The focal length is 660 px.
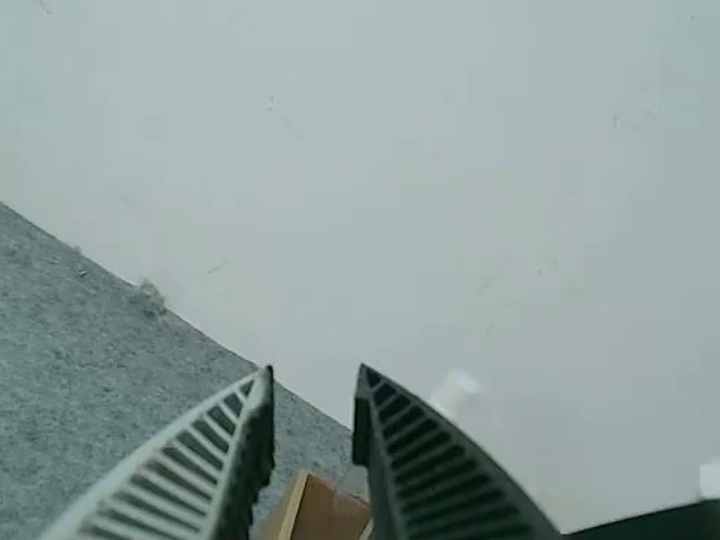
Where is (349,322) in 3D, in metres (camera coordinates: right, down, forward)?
(-0.008, 0.038, 0.472)

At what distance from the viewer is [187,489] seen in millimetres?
94

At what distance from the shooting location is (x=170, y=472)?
0.319 ft

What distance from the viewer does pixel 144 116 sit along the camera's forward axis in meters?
0.448

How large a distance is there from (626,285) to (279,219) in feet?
0.760

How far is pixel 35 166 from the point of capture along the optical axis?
44.3 cm

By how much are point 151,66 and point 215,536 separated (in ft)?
1.352

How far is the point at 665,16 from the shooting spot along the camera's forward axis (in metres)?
0.376

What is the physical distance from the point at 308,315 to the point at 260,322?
35mm

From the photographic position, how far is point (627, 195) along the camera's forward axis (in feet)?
1.343

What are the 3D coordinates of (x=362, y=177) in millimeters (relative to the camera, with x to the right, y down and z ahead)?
(1, -61, 437)

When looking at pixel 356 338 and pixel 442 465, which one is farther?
pixel 356 338

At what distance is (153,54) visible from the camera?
438mm

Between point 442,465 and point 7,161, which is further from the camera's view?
point 7,161

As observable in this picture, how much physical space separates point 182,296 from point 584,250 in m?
0.274

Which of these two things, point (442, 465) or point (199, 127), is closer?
point (442, 465)

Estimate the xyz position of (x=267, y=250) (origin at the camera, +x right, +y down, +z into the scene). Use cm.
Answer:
(-6.5, -1.4, 46.1)

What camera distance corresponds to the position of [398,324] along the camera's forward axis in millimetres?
470

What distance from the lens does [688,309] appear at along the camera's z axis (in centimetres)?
42.4

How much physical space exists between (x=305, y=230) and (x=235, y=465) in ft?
1.178

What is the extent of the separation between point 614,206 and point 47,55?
0.381 meters
